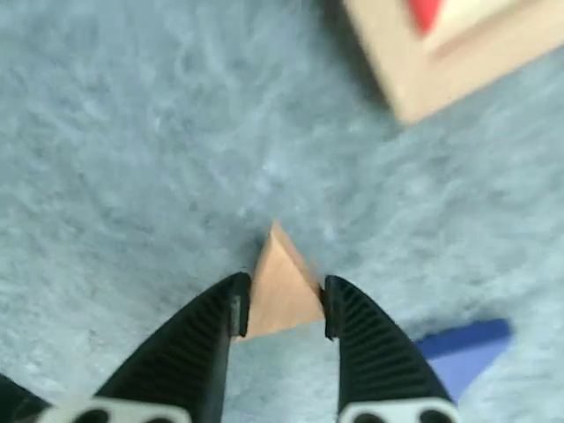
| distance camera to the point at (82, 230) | 11.8 centimeters |
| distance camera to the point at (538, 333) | 13.3 centimeters |
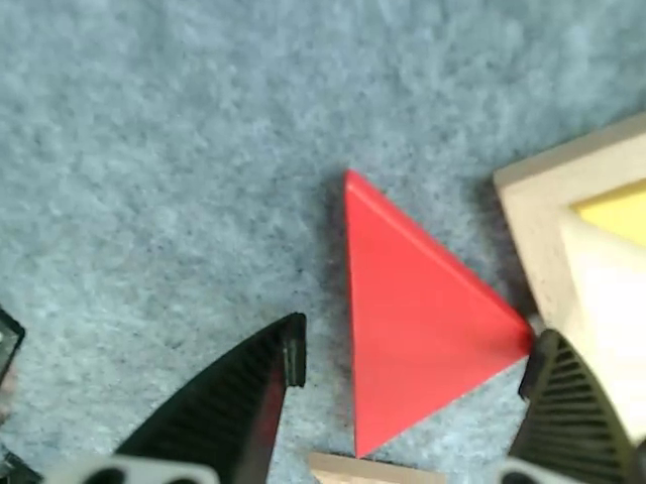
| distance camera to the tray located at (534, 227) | 9.4 centimeters |
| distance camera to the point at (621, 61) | 8.4 centimeters |
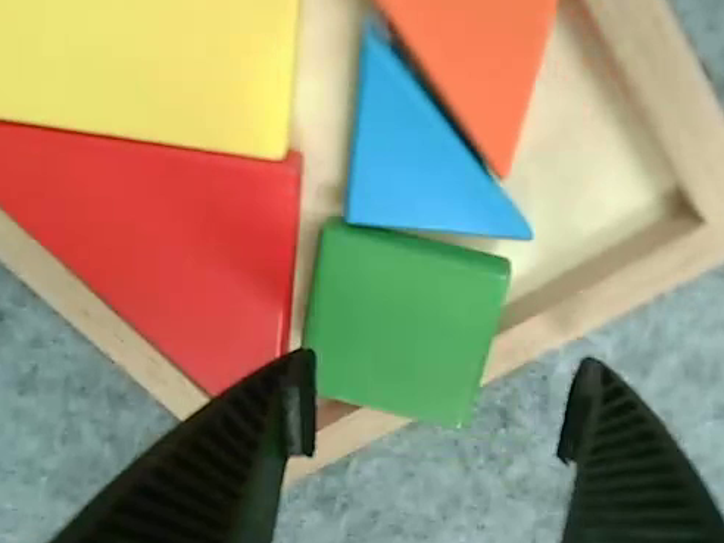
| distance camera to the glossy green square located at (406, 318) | 12.7 centimeters |
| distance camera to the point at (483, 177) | 11.4 centimeters |
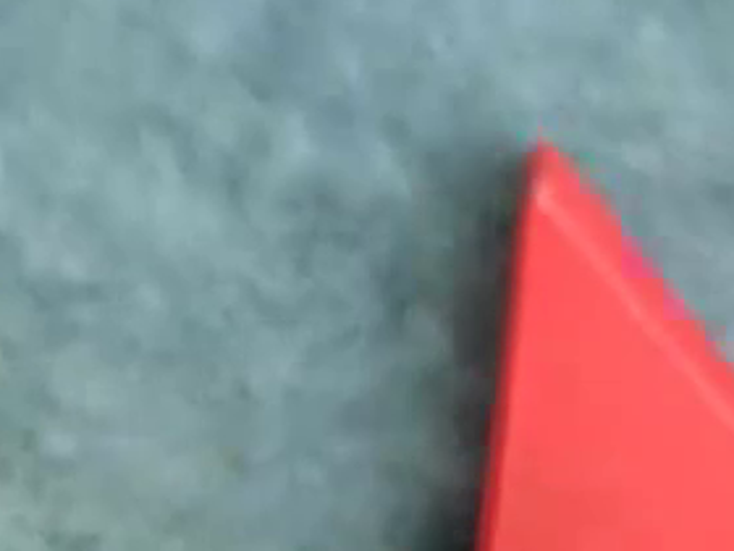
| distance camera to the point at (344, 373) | 10.1 centimeters |
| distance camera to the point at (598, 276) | 8.2 centimeters |
